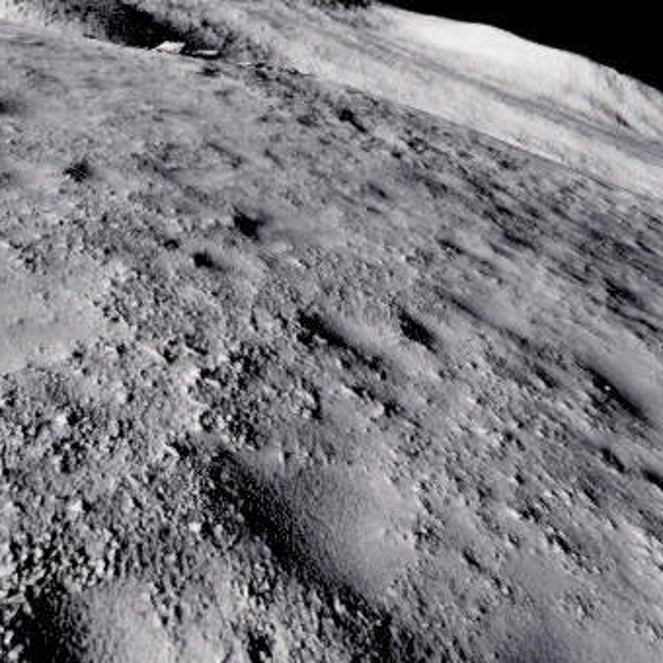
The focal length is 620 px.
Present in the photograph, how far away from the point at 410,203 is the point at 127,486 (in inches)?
321

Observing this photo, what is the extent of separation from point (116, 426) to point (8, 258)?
6.94 feet

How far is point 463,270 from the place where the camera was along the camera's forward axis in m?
7.80

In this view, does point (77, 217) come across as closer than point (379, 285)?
Yes

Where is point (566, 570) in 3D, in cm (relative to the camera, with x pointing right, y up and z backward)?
(124, -124, -337)

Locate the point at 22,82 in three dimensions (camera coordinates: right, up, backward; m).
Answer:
(-4.93, 4.00, -9.82)

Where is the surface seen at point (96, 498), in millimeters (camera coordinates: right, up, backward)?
(-1040, -727, -2891)

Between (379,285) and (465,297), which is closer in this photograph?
(379,285)

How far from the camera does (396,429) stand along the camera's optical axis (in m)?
4.10

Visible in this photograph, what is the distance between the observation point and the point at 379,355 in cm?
500

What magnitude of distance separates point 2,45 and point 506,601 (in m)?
13.6

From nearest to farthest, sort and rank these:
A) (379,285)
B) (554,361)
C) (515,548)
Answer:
1. (515,548)
2. (554,361)
3. (379,285)

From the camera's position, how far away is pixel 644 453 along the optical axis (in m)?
4.87

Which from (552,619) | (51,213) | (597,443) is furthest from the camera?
(51,213)

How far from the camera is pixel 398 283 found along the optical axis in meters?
6.67

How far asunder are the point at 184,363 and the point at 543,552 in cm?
238

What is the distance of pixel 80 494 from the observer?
2888 mm

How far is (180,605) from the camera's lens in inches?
99.7

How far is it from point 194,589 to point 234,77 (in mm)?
18848

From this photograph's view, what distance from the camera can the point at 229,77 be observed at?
18.5 metres

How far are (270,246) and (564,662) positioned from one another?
468cm

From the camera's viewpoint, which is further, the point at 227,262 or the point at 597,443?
the point at 227,262

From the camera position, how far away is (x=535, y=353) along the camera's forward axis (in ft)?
19.8
